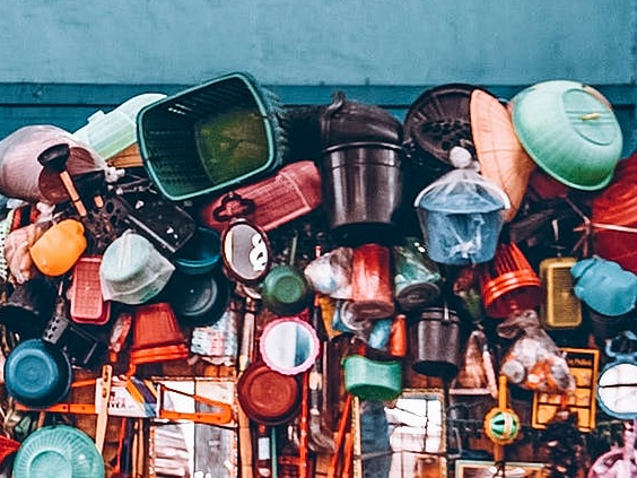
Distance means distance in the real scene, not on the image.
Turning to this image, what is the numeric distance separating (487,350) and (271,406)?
0.92 metres

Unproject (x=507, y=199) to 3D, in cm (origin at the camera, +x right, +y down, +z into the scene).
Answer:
(76, -16, 729)

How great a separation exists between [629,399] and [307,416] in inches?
51.6

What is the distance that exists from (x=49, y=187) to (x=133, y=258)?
56 cm

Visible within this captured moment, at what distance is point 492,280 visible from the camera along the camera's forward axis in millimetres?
7282

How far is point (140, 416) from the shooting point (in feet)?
24.3

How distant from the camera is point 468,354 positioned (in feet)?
24.1

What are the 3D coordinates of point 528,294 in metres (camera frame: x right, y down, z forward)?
(0.85, 0.23, 7.30)

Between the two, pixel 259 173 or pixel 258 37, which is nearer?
pixel 259 173

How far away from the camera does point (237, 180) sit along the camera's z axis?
7.37 metres

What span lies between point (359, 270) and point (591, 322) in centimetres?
99

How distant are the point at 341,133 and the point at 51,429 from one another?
5.73 ft

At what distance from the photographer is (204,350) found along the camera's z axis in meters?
7.40

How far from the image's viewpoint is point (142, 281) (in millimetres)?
7246

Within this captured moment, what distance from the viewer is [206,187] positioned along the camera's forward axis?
746 centimetres

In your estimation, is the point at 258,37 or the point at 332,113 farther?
the point at 258,37

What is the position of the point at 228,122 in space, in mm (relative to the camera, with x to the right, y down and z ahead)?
(-380, -490, 7482)

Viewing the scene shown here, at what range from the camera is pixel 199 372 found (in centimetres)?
742

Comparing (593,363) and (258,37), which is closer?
(593,363)

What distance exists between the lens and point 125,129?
296 inches

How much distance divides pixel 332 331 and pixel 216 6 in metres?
5.15
